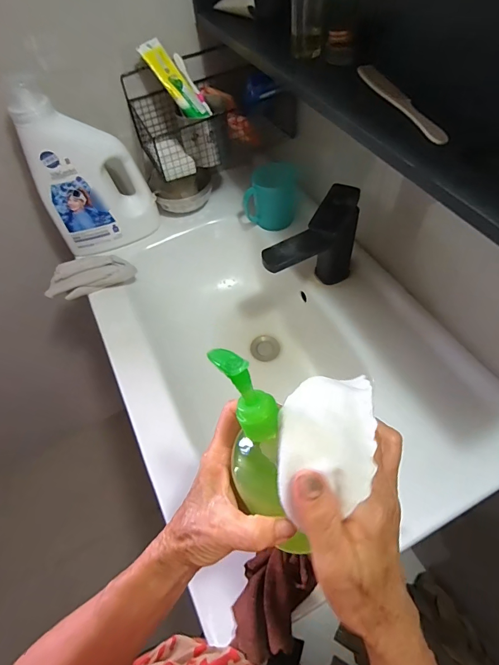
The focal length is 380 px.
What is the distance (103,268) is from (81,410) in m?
0.839

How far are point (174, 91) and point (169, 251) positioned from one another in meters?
0.277

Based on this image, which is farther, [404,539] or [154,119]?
[154,119]

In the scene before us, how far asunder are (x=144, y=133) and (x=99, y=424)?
102.5 centimetres

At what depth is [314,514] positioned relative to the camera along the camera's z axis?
0.205 m

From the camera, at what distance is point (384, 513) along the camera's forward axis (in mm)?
213

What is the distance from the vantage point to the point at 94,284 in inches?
26.85

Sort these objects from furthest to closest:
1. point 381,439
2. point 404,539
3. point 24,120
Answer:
point 24,120, point 404,539, point 381,439

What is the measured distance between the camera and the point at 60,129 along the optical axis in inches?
22.91

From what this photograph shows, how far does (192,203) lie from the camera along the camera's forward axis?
75.0 cm

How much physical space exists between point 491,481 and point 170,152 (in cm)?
67.3

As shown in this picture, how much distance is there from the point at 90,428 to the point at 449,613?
1225 millimetres

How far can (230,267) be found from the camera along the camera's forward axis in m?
0.788

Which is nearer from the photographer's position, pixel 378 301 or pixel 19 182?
pixel 378 301

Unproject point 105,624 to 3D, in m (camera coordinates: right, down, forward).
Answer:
(-0.105, 0.213, 0.274)

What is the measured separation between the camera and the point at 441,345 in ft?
1.886

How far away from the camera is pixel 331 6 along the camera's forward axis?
1.521 ft

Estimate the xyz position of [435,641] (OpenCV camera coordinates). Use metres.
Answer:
(0.471, 0.783, 0.950)

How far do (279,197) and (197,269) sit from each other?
0.708 feet

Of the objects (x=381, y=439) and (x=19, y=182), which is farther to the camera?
(x=19, y=182)

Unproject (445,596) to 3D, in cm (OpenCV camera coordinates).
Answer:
(50.9, 68.8, 97.7)

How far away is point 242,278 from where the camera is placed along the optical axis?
0.790m

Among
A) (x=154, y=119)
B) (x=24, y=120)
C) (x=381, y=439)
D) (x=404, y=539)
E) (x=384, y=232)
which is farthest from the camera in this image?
(x=154, y=119)
